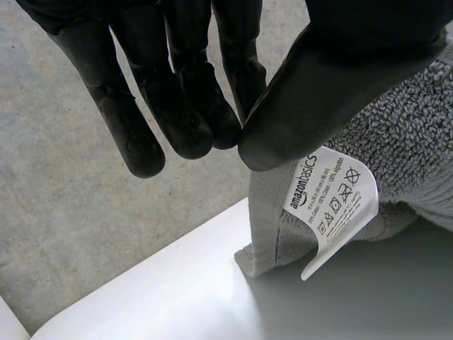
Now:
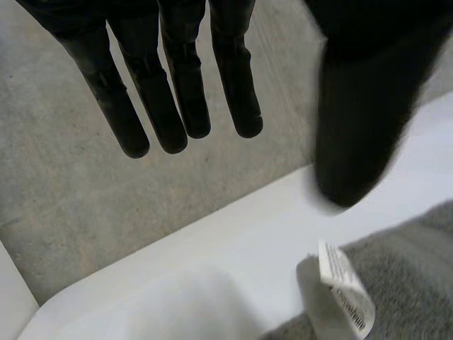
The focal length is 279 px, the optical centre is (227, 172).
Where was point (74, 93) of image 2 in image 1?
[48, 149]
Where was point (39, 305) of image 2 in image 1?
[30, 335]
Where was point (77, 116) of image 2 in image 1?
[52, 168]
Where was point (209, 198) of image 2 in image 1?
[174, 227]
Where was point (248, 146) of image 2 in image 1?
[205, 178]
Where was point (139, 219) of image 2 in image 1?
[114, 251]
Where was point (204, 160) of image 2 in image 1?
[167, 194]
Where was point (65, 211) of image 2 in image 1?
[48, 251]
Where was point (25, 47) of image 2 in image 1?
[1, 113]
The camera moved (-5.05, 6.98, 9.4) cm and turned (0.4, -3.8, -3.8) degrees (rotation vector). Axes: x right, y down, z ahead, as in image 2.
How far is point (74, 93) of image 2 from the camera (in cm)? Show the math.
Same point in image 1: (48, 149)
Lens distortion: small
Corrected for the turn = (48, 149) rotated by (-0.4, 3.8, 3.8) degrees = (75, 141)
Parallax in y = 141 − 93 = 48 px
Pixels from centre = 141 − 172 = -31 px
Depth = (focal length × move down − pixels from centre × move ahead) / parallax = (279 × 6.98 − (-31) × 9.4) / 48 = (1947.42 − (-291.4)) / 48 = 2238.82 / 48 = 46.6 cm
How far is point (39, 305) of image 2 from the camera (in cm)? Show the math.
Same point in image 1: (30, 335)
Lens distortion: small
Corrected for the turn = (30, 335) rotated by (-0.4, 3.8, 3.8) degrees = (46, 318)
Parallax in y = 318 − 305 = 13 px
Pixels from centre = 318 − 172 = 146 px
Depth = (focal length × move down − pixels from centre × move ahead) / parallax = (279 × 6.98 − 146 × 9.4) / 13 = (1947.42 − 1372.4) / 13 = 575.02 / 13 = 44.2 cm
